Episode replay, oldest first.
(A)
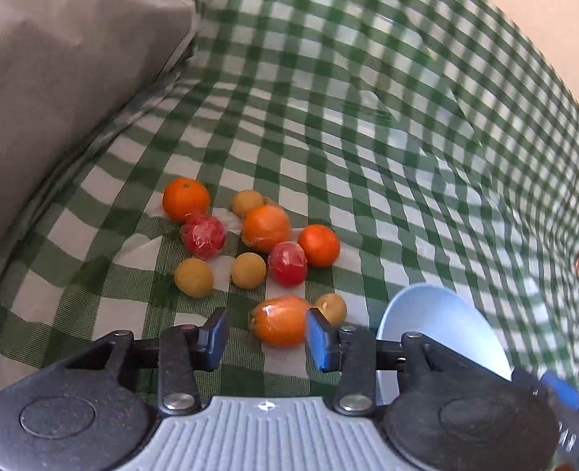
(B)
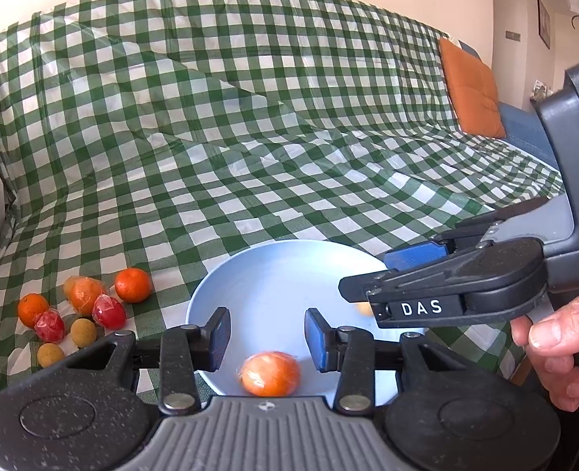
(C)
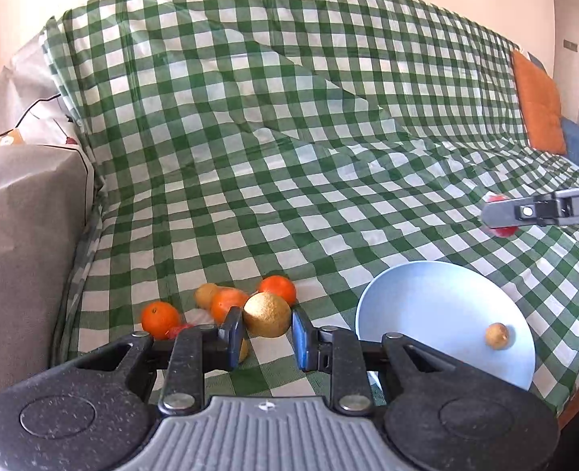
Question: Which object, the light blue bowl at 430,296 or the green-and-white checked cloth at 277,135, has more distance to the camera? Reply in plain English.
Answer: Of the light blue bowl at 430,296 and the green-and-white checked cloth at 277,135, the one farther from the camera is the green-and-white checked cloth.

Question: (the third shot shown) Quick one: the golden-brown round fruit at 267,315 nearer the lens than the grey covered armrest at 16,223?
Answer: yes

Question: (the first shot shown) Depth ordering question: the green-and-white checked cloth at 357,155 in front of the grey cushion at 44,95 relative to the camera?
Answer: no

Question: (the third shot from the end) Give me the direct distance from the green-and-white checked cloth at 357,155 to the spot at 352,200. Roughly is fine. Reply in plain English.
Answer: The 3D distance between the green-and-white checked cloth at 357,155 and the spot at 352,200 comes to 12 cm.

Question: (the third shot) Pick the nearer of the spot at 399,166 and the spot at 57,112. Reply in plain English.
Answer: Checking the spot at 399,166 against the spot at 57,112, the one with less depth is the spot at 57,112.

